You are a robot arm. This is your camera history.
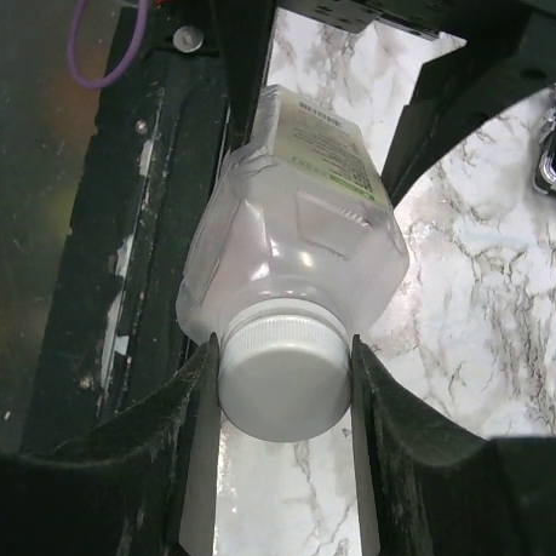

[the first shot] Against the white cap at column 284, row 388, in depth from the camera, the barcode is farther.
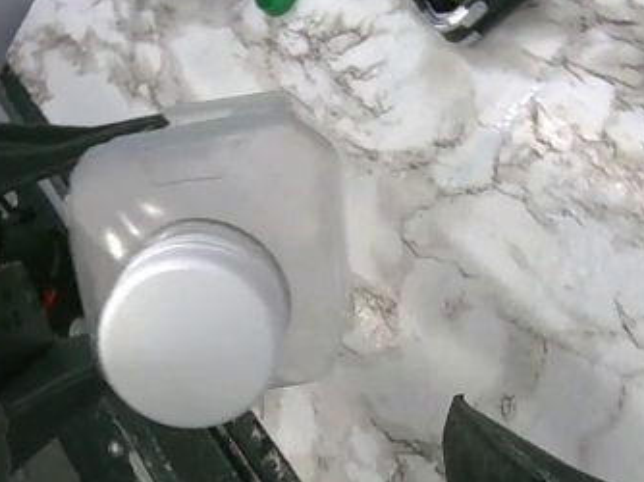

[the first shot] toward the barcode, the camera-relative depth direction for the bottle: farther
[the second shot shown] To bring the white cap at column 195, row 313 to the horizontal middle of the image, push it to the right.
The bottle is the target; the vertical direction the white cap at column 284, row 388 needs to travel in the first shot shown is up.
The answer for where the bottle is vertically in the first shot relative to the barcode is down.
